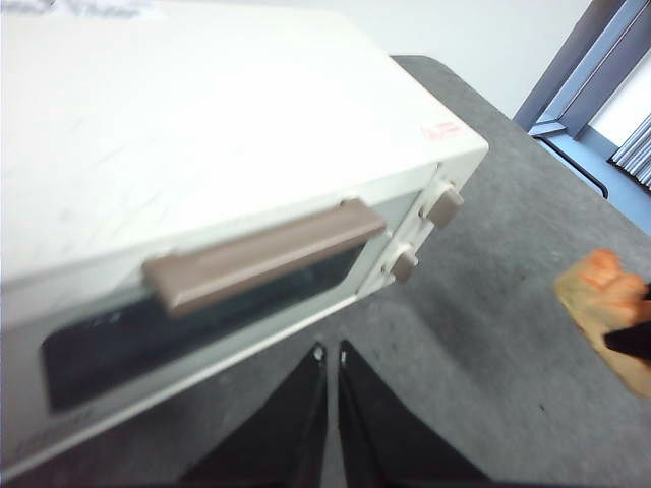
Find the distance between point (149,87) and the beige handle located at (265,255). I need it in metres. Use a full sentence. The beige handle located at (265,255) lies at a distance from point (149,87) of about 0.127 m.
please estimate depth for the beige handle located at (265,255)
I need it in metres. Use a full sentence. Seen from the camera, the beige handle located at (265,255) lies at a depth of 0.221 m.
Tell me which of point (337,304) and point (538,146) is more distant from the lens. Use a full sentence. In this photo, of point (337,304) and point (538,146), the more distant one is point (538,146).
